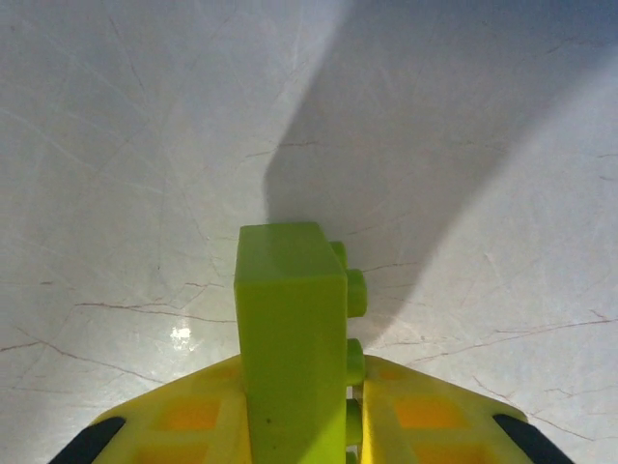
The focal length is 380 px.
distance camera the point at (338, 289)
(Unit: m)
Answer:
about 0.066m
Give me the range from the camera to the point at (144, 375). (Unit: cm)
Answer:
about 10.5cm
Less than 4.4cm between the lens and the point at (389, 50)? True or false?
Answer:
false
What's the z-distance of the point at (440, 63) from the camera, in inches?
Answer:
about 3.5in
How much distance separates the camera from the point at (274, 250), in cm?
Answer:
about 7.7cm
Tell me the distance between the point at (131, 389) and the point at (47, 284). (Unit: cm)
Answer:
about 3.7cm
